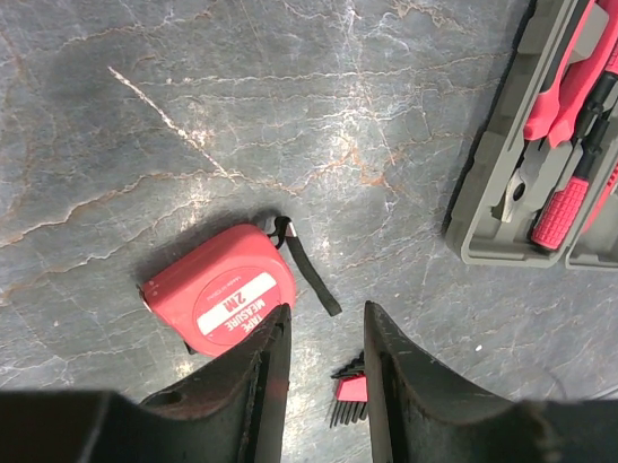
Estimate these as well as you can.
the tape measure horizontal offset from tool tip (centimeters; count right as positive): -4.7
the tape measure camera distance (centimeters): 19.6
